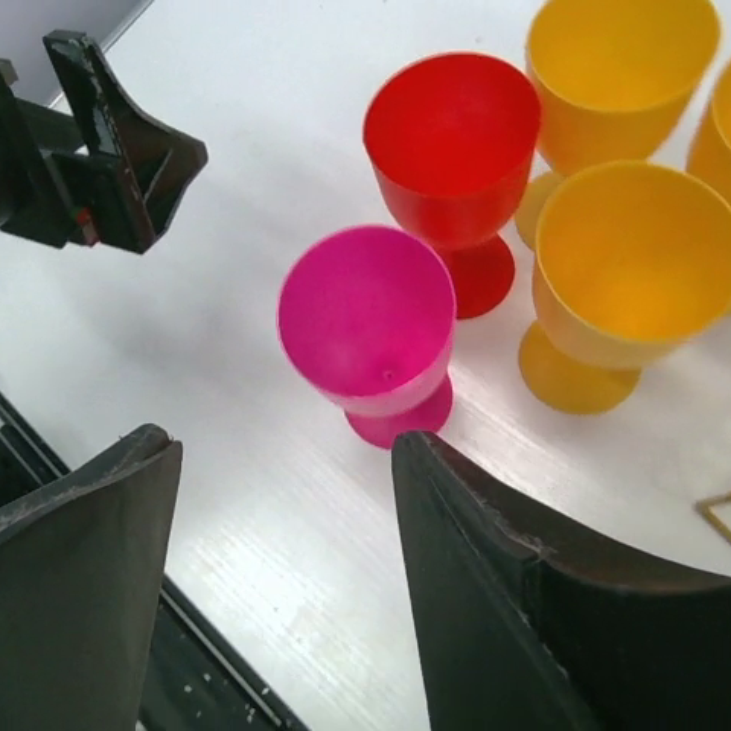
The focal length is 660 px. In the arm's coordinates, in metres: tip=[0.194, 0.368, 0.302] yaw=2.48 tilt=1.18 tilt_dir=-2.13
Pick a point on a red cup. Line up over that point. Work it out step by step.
Red cup: pixel (454, 113)
Where the gripper would land: (400, 522)
Gap right in the image ≈ 0.048 m
Gap up in the image ≈ 0.202 m
Image right, in the arm's axes = (cos(yaw), sin(yaw)) = (cos(2.48), sin(2.48)) = (-0.789, 0.614)
Image up, in the arm's axes = (-sin(yaw), cos(yaw)) = (-0.614, -0.789)
Move = gap right × image right + gap up × image up = 0.048 × (-0.789, 0.614) + 0.202 × (-0.614, -0.789) = (-0.162, -0.130) m
New position = tip + move = (0.194, 0.368) + (-0.162, -0.130) = (0.032, 0.238) m
Distance to move = √((-0.162)² + (-0.130)²) = 0.208 m
Already lined up (within 0.02 m)? 0.208 ≥ 0.02, so no
